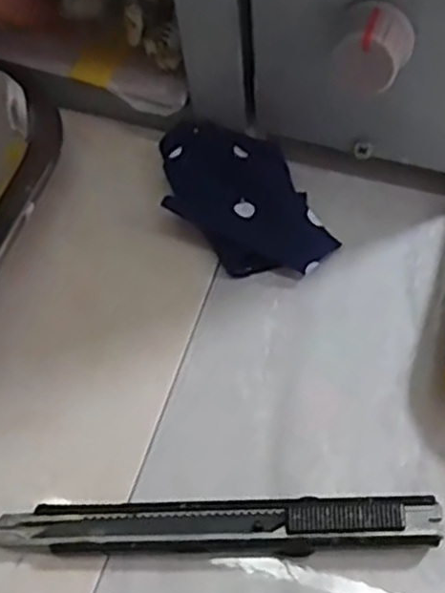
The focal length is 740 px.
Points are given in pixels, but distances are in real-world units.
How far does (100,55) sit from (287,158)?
81 mm

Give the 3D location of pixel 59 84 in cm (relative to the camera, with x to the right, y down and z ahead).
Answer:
(-6.1, -7.9, 29.6)

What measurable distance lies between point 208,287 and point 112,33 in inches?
4.19

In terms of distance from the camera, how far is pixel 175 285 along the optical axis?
27.2cm

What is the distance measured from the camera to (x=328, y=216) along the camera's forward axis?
0.907 feet

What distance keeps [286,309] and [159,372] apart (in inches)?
1.97

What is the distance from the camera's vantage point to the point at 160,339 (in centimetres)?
26.1

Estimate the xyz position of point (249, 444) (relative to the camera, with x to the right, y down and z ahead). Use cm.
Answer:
(0.9, 4.8, 23.7)

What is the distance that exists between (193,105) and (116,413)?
11.9cm

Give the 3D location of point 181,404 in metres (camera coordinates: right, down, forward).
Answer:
(-0.014, 0.037, 0.248)

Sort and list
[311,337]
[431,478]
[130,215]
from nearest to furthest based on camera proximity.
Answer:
[431,478], [311,337], [130,215]

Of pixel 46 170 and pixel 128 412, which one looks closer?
pixel 128 412

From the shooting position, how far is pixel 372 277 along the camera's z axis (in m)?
0.266

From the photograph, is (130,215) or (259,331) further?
(130,215)

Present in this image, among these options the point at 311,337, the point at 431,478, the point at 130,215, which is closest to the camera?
the point at 431,478

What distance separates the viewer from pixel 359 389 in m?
0.244

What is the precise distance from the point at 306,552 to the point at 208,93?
166mm

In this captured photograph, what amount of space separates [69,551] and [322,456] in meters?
0.084

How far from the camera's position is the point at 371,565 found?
0.215 m

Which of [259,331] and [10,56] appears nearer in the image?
[259,331]

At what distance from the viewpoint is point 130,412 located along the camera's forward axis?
246 millimetres

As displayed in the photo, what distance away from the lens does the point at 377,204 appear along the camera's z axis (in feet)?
0.922

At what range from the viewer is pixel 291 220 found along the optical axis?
274 mm
